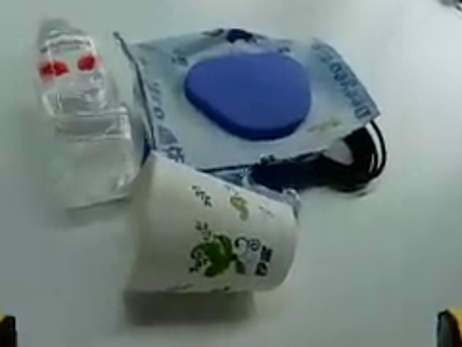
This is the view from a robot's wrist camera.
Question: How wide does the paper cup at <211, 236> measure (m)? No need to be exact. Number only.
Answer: 0.06

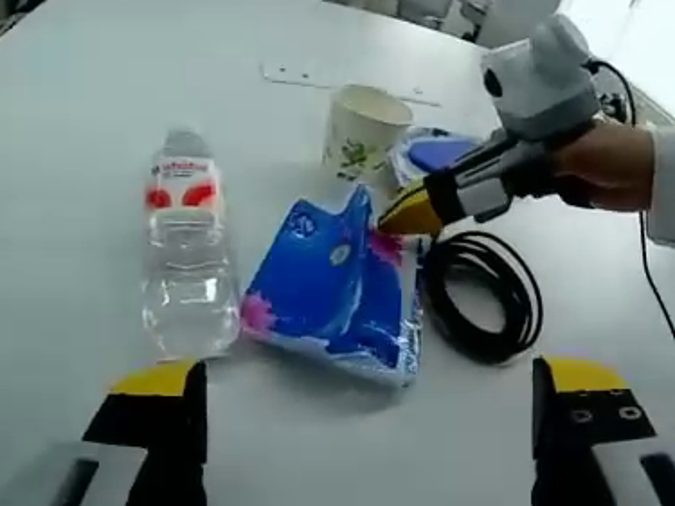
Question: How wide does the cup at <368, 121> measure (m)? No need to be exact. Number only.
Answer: 0.06

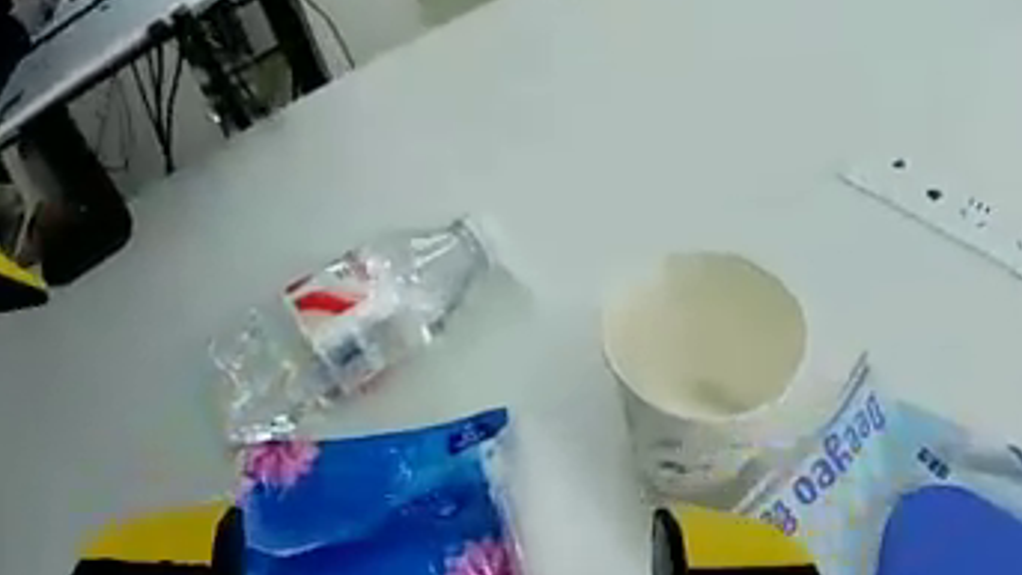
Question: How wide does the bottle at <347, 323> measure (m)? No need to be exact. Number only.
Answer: 0.06

